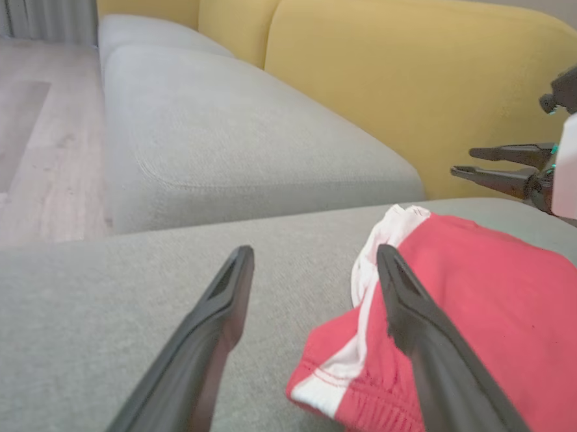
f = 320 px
Does the spot at (x=109, y=4) or the smooth mustard-yellow backrest at (x=418, y=80) sit farther from the camera?
A) the smooth mustard-yellow backrest at (x=418, y=80) B) the spot at (x=109, y=4)
B)
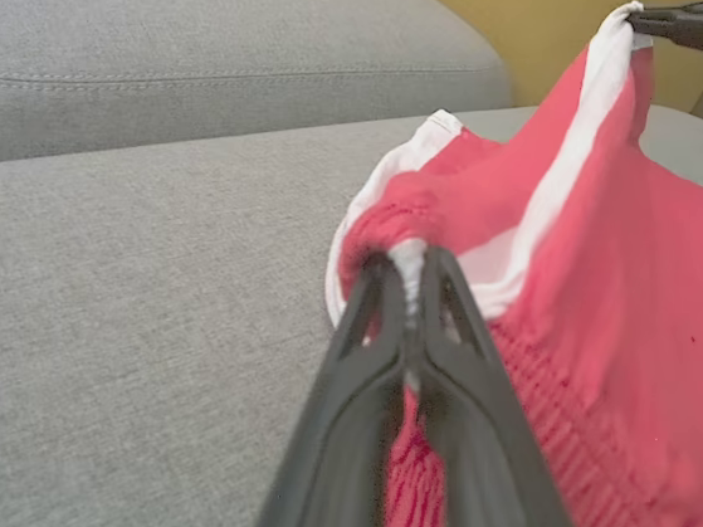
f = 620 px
Does the spot at (x=188, y=132) or the spot at (x=142, y=224) sit farther from the camera?
A) the spot at (x=188, y=132) B) the spot at (x=142, y=224)
A)
